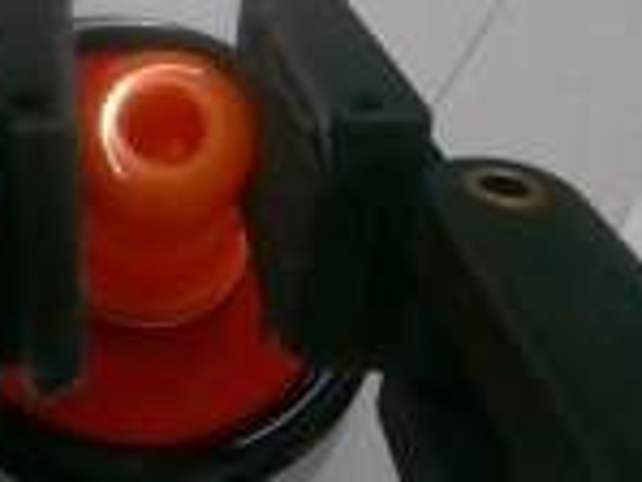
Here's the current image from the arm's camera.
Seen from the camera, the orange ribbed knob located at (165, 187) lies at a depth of 95 millimeters.
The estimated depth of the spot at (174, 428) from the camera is 112 millimeters.
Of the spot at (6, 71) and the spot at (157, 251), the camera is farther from the spot at (157, 251).
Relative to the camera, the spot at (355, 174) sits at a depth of 80 millimeters.
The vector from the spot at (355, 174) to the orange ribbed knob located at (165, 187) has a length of 23 millimeters.
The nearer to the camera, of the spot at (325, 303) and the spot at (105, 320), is the spot at (325, 303).
